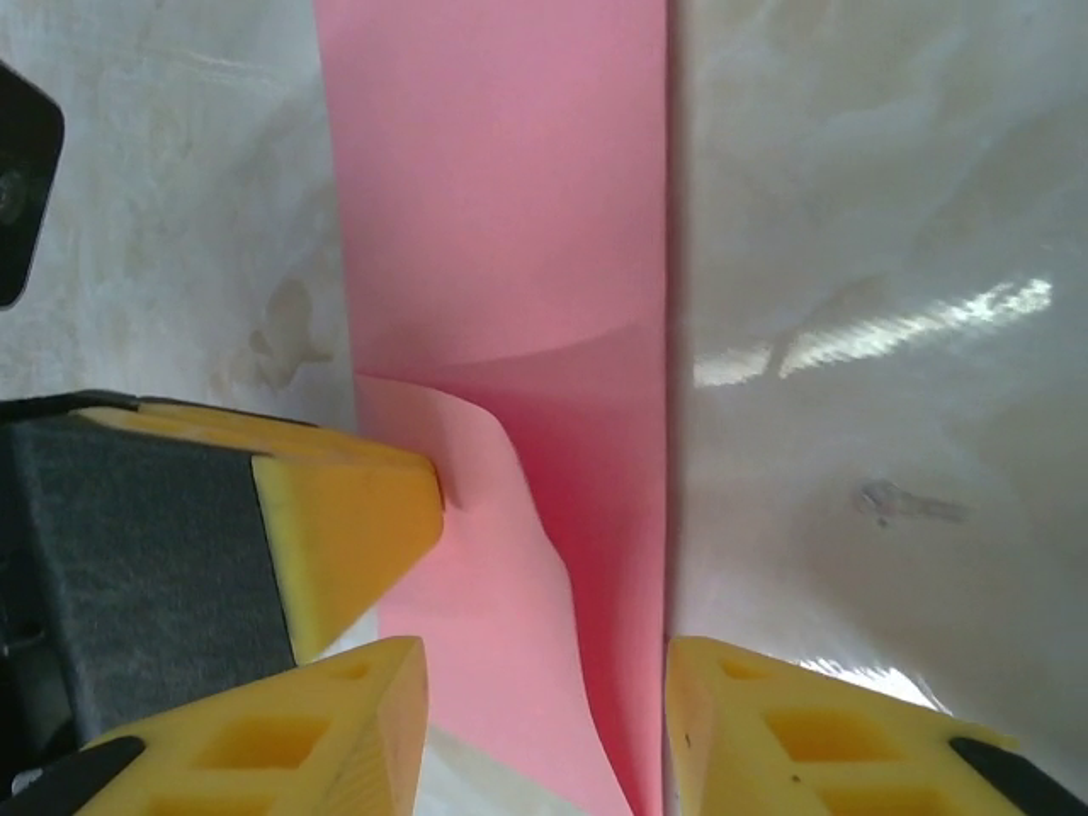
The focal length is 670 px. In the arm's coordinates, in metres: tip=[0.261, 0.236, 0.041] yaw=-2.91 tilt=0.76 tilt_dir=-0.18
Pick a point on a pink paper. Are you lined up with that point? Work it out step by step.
Pink paper: at (500, 123)
Going straight down, the gripper lands at: (673, 589)
Offset right in the picture: about -0.038 m
Offset up in the picture: about 0.084 m
Picture right, in the arm's axes = (cos(yaw), sin(yaw)) = (cos(-2.91), sin(-2.91)) = (-0.973, -0.230)
Picture up, in the arm's axes = (-sin(yaw), cos(yaw)) = (0.230, -0.973)
Move = offset right * picture right + offset up * picture up = -0.038 * (-0.973, -0.230) + 0.084 * (0.230, -0.973) = (0.056, -0.073) m
New position = tip + move = (0.261, 0.236) + (0.056, -0.073) = (0.317, 0.163) m
Distance to move = sqrt(0.056^2 + (-0.073)^2) = 0.092 m
Lined up (within 0.02 m)? 0.092 >= 0.02, so no
